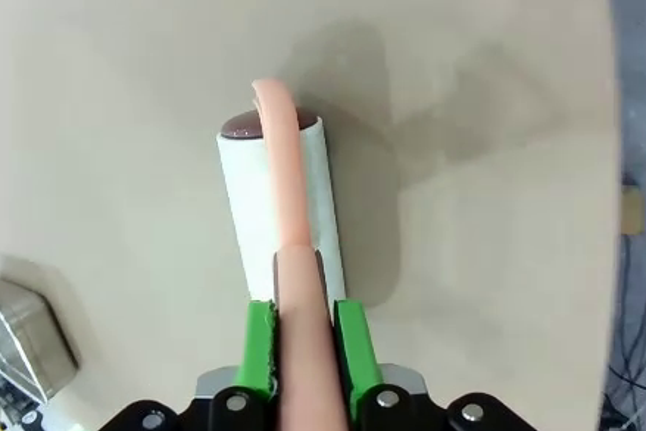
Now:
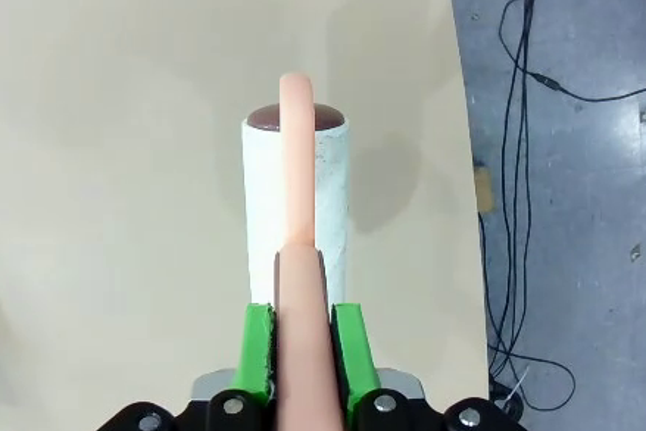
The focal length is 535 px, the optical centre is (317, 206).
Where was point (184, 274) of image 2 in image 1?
hidden
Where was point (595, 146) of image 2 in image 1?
out of view
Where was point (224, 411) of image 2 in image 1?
on the gripper
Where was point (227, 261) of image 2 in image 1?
hidden
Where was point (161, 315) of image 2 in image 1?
hidden
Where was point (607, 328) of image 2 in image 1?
out of view
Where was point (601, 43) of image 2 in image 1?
out of view
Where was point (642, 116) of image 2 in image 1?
out of view
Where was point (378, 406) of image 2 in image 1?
on the gripper
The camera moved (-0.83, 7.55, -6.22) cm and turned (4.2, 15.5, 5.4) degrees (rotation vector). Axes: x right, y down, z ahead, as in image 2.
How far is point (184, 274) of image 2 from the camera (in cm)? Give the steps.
Same point in image 1: hidden, so can't triangulate
Depth by eye ≈ 36.6 cm
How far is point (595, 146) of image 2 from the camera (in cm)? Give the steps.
Same point in image 1: out of view, so can't triangulate
Depth by eye ≈ 107.9 cm
